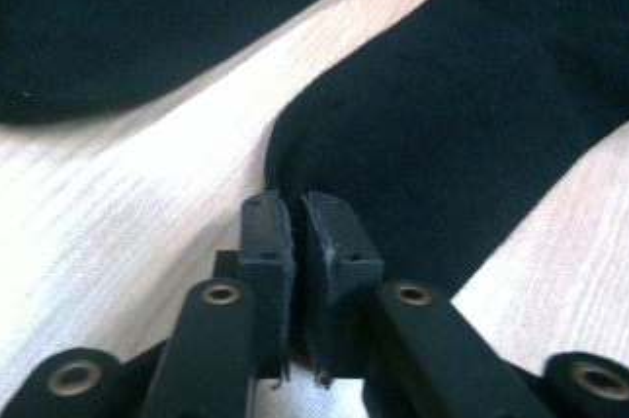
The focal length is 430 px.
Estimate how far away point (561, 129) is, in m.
0.147
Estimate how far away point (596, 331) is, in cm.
12.1
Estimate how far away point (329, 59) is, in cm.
14.2
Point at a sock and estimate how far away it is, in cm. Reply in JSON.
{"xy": [442, 125], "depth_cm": 12.4}
